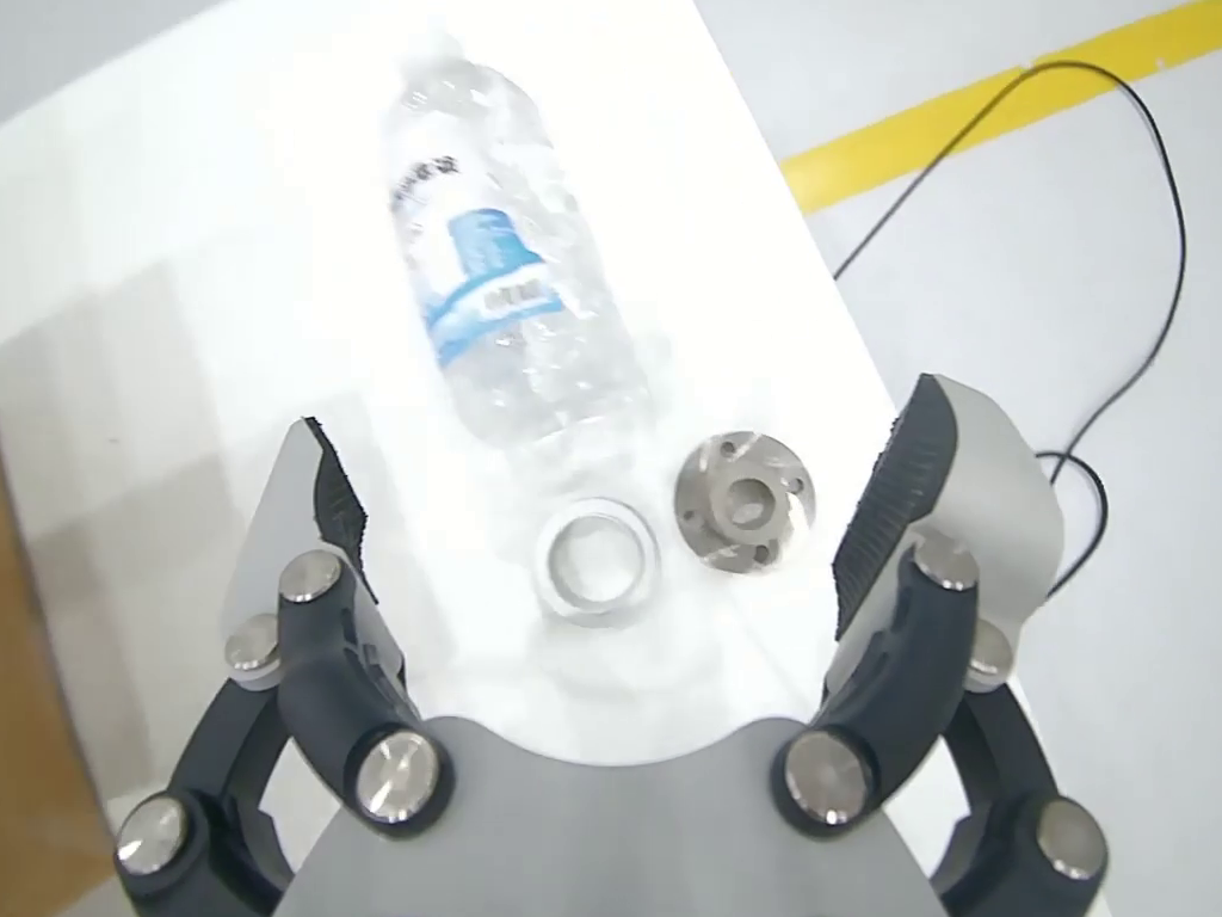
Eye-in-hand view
**how wide the metal flanged bushing at column 744, row 500 is? No need to be exact.**
I'd put it at 2 inches.

**Give the 3D distance separating the bottle at column 526, row 330 and the metal flanged bushing at column 744, row 500. No need to be exact.**
Just about 4 inches.

**Where along the depth axis is the metal flanged bushing at column 744, row 500, counting from the camera? No need to be exact.**
The camera is 9 inches from the metal flanged bushing at column 744, row 500.

